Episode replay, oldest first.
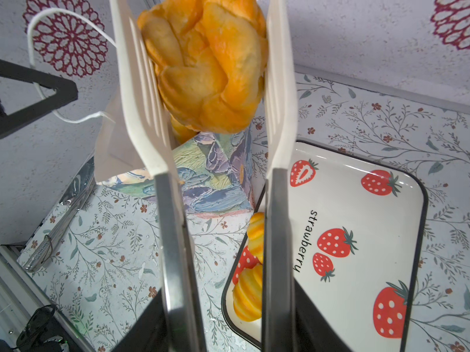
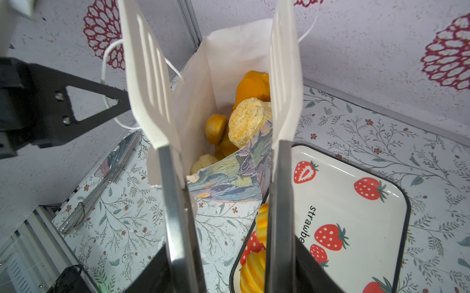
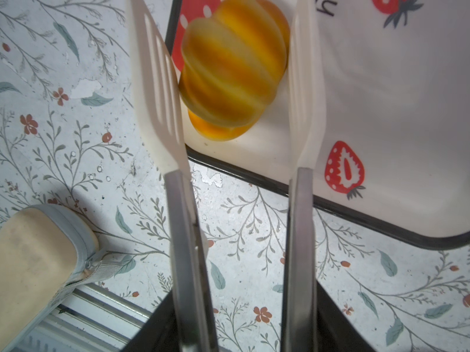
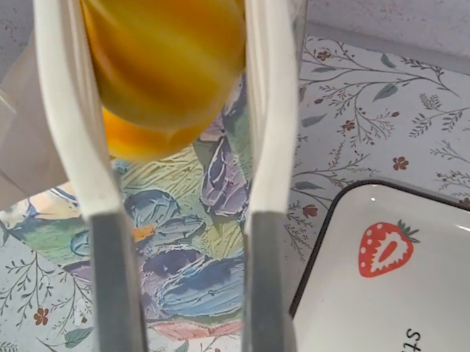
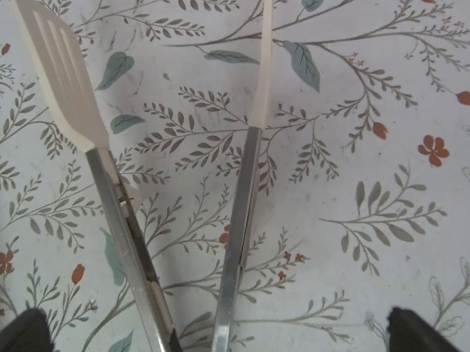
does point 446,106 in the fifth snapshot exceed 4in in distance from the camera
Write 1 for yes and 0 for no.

1

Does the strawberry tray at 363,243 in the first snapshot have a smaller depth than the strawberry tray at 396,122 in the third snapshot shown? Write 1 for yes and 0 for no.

0

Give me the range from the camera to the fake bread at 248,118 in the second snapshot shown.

10.1in

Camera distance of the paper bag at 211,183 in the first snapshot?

9.7in

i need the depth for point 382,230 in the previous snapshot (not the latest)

16.7in

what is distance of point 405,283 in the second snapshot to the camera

12.4in

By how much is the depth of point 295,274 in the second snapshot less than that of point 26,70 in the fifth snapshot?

7.0in

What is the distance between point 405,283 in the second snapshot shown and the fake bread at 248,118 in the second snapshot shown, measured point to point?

16.1in

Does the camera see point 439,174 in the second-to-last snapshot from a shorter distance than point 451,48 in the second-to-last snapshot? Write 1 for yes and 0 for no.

1

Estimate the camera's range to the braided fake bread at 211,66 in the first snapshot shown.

4.0in

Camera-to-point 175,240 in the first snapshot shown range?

2.7in

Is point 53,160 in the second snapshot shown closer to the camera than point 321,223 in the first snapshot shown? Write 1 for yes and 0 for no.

0

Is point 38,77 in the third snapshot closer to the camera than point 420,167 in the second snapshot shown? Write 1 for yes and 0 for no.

1

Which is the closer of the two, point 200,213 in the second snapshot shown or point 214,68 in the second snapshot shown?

Point 214,68 in the second snapshot shown

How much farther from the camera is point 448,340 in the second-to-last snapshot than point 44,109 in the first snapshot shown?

7.3in

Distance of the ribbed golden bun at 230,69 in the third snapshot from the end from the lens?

4.2in

